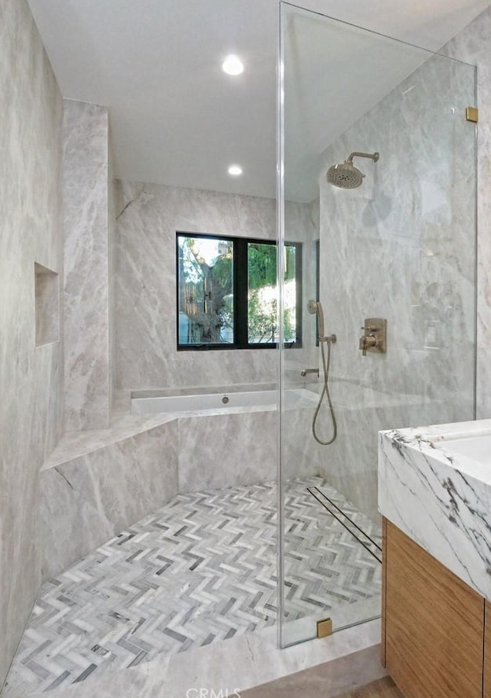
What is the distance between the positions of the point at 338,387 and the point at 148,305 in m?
2.57

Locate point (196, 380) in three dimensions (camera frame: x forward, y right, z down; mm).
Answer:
(3819, -531, 331)

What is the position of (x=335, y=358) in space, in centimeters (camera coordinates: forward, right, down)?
(153, 38, 4)

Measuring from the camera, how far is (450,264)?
163cm

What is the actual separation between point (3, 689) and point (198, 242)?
3.56 metres

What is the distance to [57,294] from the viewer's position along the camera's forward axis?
2.12 m

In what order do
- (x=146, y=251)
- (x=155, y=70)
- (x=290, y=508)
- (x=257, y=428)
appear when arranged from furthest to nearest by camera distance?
(x=146, y=251) → (x=257, y=428) → (x=155, y=70) → (x=290, y=508)

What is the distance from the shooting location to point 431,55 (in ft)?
5.23

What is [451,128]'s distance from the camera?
161cm

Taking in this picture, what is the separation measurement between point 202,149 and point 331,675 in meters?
3.23

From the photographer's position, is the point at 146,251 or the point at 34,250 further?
the point at 146,251

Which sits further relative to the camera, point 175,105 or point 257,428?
point 257,428

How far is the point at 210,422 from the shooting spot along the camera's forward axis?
2.63 m

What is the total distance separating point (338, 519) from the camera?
156cm

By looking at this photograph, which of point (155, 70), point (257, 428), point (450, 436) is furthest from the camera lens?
point (257, 428)

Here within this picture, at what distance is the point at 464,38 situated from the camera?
1.65 m

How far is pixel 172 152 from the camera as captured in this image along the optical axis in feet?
9.58

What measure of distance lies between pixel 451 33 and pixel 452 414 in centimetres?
180

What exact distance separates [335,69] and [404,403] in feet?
5.03

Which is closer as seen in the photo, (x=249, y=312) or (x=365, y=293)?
(x=365, y=293)

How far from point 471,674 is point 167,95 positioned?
2855mm

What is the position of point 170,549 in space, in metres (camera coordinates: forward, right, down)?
(1.95, -0.41, 1.09)

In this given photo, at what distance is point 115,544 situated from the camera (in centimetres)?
199
